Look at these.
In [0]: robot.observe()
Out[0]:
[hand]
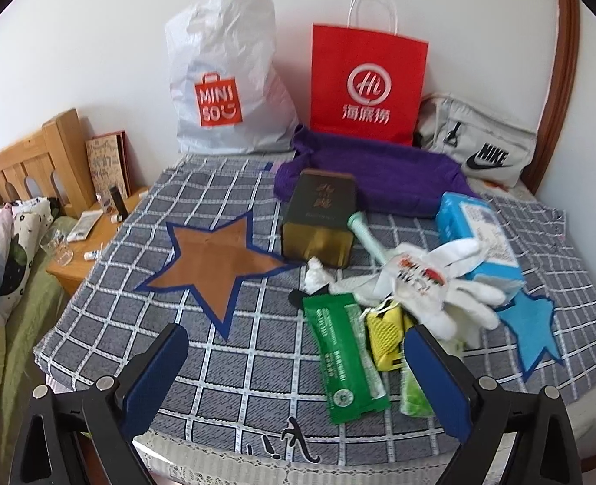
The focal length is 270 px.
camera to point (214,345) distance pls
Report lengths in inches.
Point (214,345) sits about 9 inches away.

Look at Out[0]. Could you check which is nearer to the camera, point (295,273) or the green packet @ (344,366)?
The nearer one is the green packet @ (344,366).

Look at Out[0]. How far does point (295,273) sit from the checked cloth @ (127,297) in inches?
That's roughly 8 inches.

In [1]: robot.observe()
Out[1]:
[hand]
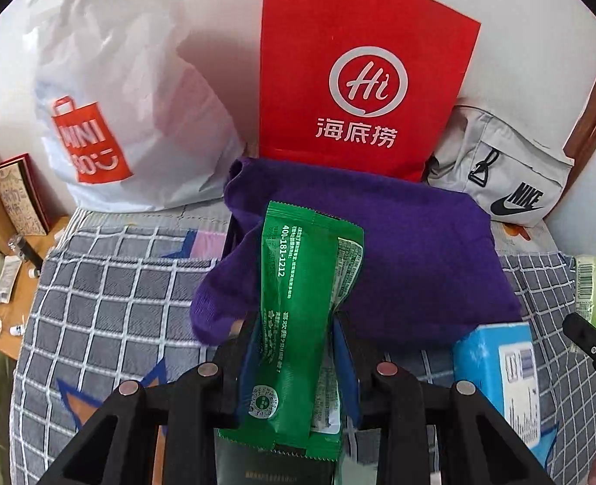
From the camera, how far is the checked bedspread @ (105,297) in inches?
Approximately 9 inches.

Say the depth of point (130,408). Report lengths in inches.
The depth is 2 inches.

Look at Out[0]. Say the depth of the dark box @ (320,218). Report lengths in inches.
The dark box @ (320,218) sits about 11 inches away.

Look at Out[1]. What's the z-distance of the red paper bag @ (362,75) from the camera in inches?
The red paper bag @ (362,75) sits about 9 inches away.

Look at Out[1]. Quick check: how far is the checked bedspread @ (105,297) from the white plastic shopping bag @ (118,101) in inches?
I'd say 8 inches.

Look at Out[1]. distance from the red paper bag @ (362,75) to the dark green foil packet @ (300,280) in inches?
Roughly 9 inches.

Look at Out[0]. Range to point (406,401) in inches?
Roughly 7 inches from the viewpoint.

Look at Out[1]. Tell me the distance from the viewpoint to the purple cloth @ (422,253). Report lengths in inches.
Depth: 12 inches.

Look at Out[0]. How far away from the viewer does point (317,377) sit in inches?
Roughly 9 inches.

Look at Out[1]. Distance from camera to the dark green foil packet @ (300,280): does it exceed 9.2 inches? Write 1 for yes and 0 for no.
0

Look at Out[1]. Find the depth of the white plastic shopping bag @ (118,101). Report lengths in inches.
Close to 6 inches.

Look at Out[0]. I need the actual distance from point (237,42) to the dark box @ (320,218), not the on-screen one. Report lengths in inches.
About 13 inches.

